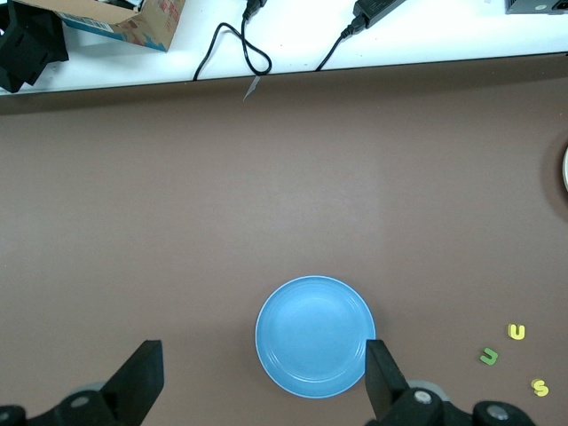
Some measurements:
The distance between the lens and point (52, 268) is 61 cm.
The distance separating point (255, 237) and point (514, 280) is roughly 46 cm.
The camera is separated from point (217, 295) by 60 cm.
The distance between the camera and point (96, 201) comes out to 62 cm.
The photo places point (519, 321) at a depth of 58 cm.
